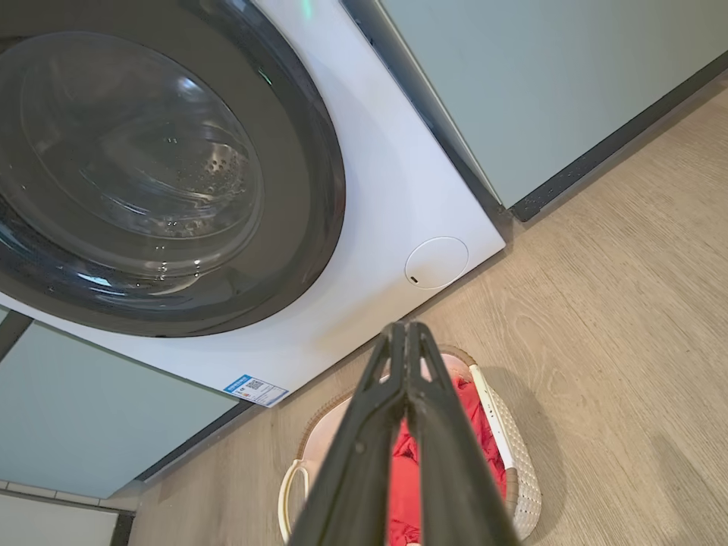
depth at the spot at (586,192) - 61.2 cm
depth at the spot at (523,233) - 65.5 cm
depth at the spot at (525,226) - 66.2 cm
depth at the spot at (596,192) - 59.8 cm
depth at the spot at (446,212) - 56.4 cm
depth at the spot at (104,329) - 57.1 cm
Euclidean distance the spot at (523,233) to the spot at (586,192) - 12.6 cm
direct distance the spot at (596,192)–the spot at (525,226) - 12.9 cm
